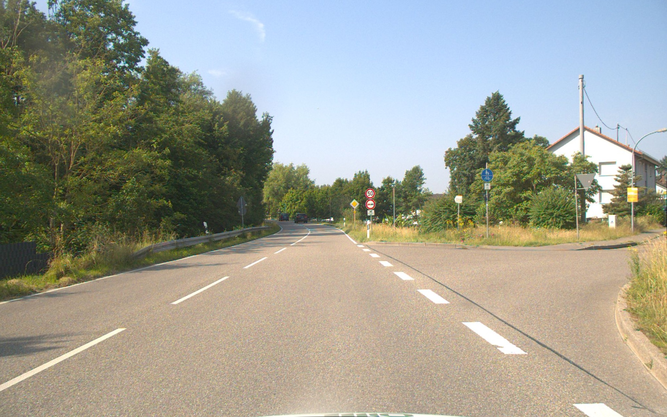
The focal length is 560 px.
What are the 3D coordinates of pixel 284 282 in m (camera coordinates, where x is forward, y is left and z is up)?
(11.81, 1.14, -1.55)

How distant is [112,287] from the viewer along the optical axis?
1214 centimetres

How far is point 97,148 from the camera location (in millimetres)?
28451

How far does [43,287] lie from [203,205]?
32754 mm

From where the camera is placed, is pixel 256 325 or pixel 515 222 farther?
pixel 515 222

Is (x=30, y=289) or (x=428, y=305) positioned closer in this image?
(x=428, y=305)

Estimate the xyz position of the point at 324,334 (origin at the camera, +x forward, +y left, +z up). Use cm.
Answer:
(683, 18, -149)

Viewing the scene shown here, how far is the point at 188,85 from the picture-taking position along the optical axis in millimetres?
57093

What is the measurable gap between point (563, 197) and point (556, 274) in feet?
70.7

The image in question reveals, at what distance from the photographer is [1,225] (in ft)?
64.9

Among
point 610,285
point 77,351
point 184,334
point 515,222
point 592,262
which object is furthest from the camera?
point 515,222

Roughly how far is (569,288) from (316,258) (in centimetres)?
922

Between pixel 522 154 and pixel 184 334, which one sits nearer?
pixel 184 334

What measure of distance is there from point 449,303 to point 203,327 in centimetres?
371

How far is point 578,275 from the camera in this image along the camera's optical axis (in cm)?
1181

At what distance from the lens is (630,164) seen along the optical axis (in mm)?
55893

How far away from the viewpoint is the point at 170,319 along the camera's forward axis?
7.87 metres

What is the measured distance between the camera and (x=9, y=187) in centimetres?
2122

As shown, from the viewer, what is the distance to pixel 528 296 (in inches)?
356

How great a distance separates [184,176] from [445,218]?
20559 mm

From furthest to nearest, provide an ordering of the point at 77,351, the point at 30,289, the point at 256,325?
the point at 30,289 > the point at 256,325 > the point at 77,351

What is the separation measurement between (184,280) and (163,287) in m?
1.23

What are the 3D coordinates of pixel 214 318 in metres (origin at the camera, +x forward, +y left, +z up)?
(7.88, 1.75, -1.51)
